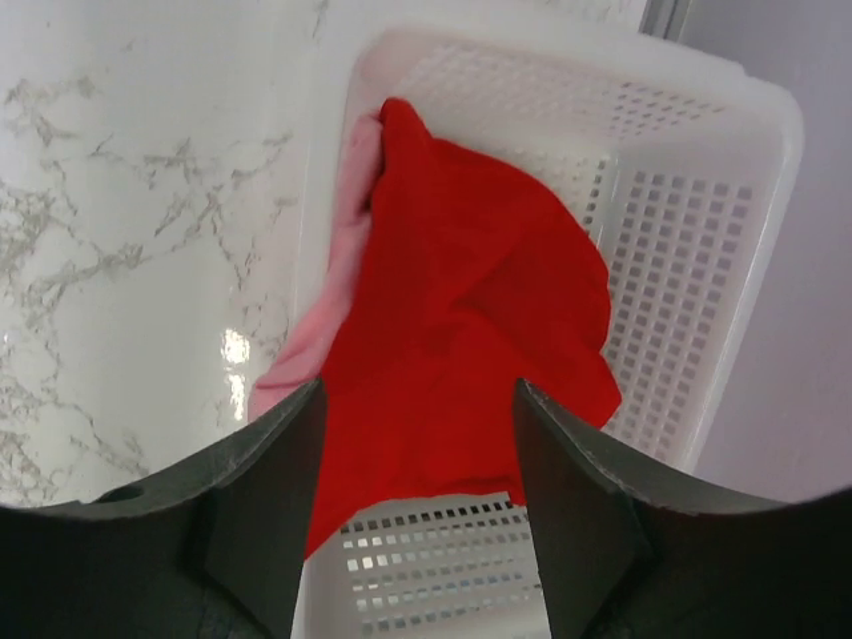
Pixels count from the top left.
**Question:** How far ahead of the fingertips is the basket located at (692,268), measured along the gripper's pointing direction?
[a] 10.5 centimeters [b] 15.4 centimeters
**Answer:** [b] 15.4 centimeters

